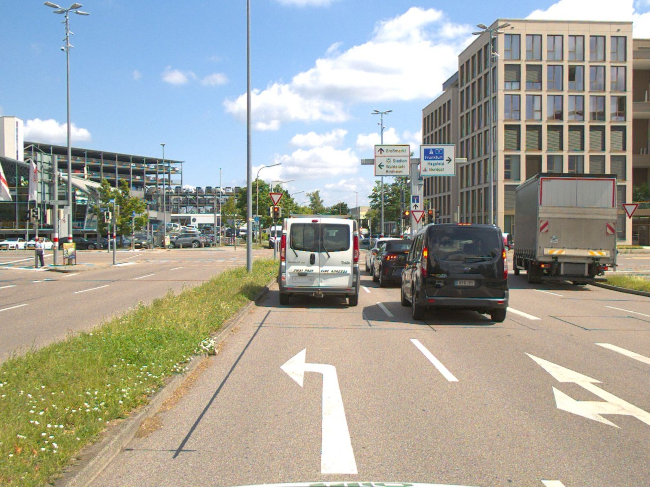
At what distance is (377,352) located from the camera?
29.7 feet

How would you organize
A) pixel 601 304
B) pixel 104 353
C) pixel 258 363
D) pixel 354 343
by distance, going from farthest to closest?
pixel 601 304 → pixel 354 343 → pixel 258 363 → pixel 104 353

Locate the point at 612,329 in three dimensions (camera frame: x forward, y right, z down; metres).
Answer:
(11.97, 5.25, 1.49)

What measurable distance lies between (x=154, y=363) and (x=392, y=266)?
15.1 m

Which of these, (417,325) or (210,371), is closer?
(210,371)

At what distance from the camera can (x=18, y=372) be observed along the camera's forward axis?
6.53 m

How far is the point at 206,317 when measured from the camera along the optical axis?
10965 mm

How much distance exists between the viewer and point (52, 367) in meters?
6.69

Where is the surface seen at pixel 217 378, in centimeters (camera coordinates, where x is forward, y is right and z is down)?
(723, -118, 142)

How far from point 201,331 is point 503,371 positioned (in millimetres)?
4103

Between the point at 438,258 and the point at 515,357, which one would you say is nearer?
the point at 515,357

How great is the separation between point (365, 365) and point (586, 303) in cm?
1060

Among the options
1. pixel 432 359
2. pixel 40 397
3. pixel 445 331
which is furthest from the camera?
pixel 445 331

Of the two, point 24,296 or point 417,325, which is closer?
point 417,325

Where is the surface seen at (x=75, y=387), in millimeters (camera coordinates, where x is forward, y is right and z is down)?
(5806, -2204, 1215)

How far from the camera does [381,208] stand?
2762 inches

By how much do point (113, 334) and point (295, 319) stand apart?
199 inches

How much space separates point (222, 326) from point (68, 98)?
32199mm

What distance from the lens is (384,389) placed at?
675 centimetres

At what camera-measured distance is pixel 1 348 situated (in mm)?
9286

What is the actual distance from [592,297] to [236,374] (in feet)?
46.8

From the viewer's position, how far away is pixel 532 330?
11.6 meters

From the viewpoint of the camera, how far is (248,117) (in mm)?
22808
